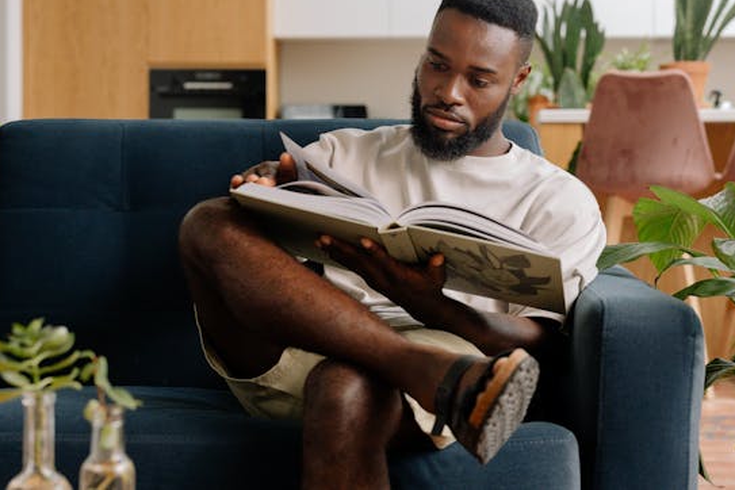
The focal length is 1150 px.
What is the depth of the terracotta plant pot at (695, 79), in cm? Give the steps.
Edge pixels: (661, 64), (705, 105)
True size ≈ 21.6 cm
Apparent size = sqrt((705 - 661)^2 + (105 - 64)^2) = 60 px
Depth = focal length * true size / apparent size = 1150 * 21.6 / 60 = 414.0 cm
